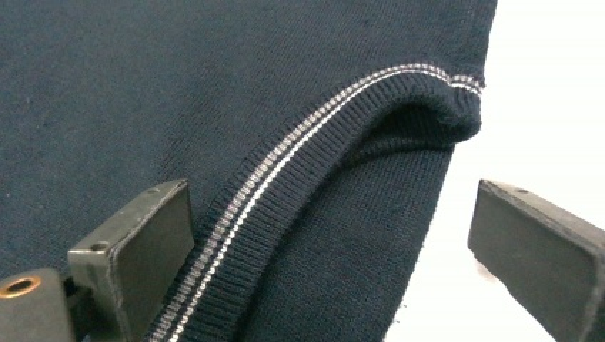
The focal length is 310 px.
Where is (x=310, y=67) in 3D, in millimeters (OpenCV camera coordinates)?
(3, -41, 123)

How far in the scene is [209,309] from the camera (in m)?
0.08

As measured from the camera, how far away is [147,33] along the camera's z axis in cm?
15.1

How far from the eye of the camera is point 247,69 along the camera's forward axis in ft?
0.41

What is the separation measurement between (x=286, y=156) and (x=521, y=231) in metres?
0.06

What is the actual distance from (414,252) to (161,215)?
69 millimetres

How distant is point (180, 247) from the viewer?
0.263 ft

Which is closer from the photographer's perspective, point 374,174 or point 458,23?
point 374,174

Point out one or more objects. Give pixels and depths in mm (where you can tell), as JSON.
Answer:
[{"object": "knit", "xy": [143, 86], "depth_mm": 129}, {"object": "white cover", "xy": [542, 107]}]

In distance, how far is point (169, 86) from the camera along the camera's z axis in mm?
126

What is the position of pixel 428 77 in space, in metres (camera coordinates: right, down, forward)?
(0.039, -0.029, 0.095)

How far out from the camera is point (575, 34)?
13.8 centimetres

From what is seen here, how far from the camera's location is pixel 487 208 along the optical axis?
0.08 meters

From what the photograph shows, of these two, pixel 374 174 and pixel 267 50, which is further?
pixel 267 50

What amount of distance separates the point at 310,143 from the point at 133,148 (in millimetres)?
65

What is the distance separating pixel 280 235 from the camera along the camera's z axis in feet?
0.28

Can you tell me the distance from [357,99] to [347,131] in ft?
0.04

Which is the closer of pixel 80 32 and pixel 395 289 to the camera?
pixel 395 289
